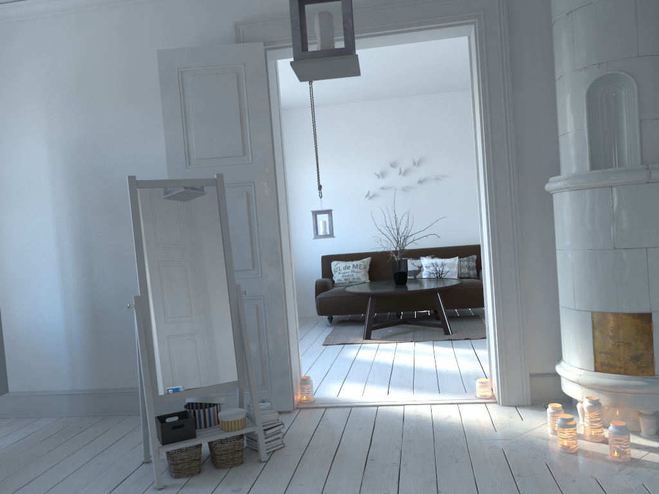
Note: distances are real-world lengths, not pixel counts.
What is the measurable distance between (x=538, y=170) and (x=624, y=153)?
57cm

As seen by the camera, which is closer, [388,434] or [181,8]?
[388,434]

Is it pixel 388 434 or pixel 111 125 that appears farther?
pixel 111 125

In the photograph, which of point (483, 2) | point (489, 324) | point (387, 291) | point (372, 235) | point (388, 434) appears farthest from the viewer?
point (372, 235)

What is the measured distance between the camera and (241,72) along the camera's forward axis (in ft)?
11.7

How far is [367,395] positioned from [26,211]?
2.68 meters

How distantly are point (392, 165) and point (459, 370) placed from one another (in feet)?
12.2

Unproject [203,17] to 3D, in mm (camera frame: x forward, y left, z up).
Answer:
(3683, 816, 1549)

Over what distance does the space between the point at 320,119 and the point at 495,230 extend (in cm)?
462

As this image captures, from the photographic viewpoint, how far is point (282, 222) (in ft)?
12.2

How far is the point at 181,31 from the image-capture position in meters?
3.71

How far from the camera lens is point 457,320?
21.6ft

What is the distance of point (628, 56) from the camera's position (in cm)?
278

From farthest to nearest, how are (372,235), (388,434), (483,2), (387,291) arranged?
(372,235) → (387,291) → (483,2) → (388,434)

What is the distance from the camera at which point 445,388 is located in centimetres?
395

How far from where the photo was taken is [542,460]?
2666mm

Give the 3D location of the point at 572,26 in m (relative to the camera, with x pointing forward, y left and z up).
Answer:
(2.94, -1.25, 1.19)

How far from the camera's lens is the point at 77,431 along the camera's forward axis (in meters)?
3.61

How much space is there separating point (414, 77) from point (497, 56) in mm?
3232

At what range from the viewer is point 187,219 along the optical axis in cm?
295

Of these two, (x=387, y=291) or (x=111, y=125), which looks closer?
(x=111, y=125)

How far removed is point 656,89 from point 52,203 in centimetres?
370

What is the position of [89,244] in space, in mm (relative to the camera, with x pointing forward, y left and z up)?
(3895, 1641, 91)
